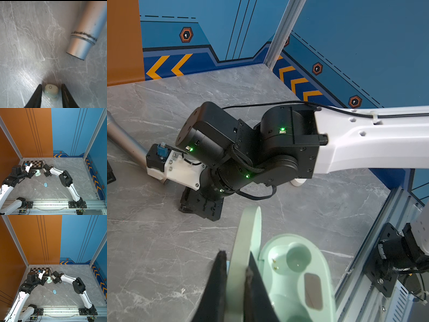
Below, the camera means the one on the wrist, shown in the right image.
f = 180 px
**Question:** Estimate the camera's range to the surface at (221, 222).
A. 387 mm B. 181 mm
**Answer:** A

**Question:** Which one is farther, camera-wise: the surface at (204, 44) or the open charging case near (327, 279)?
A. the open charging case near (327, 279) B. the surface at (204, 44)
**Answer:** B

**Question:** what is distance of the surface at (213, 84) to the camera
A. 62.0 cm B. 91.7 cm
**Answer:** A

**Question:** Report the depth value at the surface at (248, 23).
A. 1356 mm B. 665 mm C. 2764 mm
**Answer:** B

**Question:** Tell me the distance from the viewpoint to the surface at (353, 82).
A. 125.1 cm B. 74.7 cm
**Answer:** B

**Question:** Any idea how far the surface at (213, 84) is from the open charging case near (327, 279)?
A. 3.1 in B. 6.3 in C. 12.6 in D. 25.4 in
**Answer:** D

